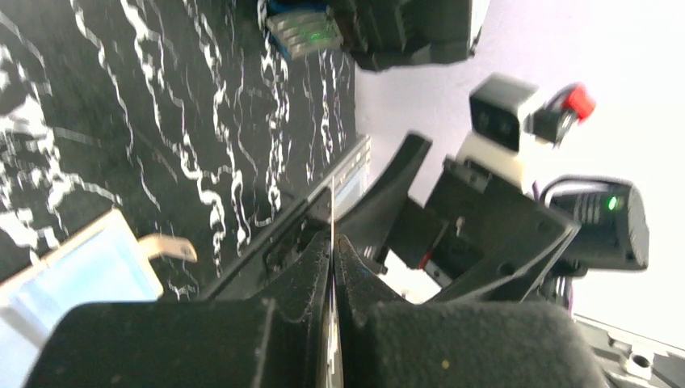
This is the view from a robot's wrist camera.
pixel (x=258, y=233) camera distance = 48 cm.
pixel (x=17, y=187) camera distance = 21 cm.
pixel (x=101, y=146) z-depth = 25 cm.
pixel (x=448, y=179) z-depth = 28 cm.
pixel (x=155, y=138) z distance from camera = 29 cm.
estimated depth of pixel (x=31, y=187) = 22 cm.
pixel (x=610, y=238) camera range = 25 cm.
